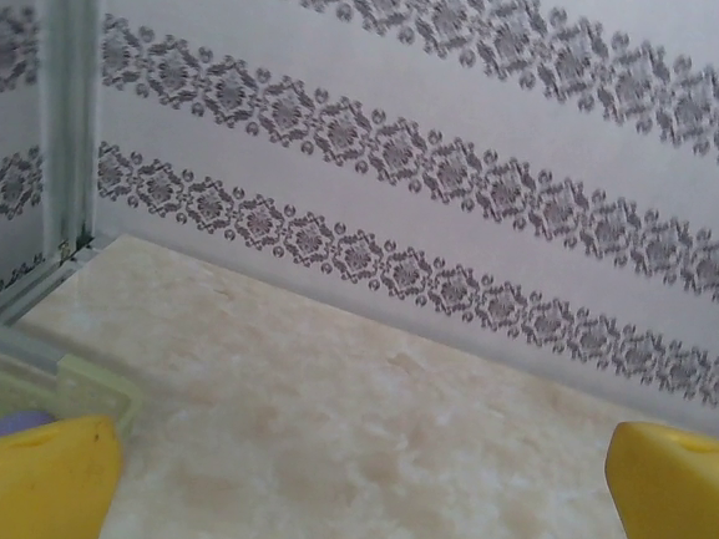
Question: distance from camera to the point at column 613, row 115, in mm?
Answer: 456

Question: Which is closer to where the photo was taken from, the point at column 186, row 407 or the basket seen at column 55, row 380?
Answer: basket seen at column 55, row 380

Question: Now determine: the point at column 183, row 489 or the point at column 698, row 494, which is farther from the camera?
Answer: point at column 183, row 489

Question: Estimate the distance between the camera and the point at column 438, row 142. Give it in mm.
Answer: 491

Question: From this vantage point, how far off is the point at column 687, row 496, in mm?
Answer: 74

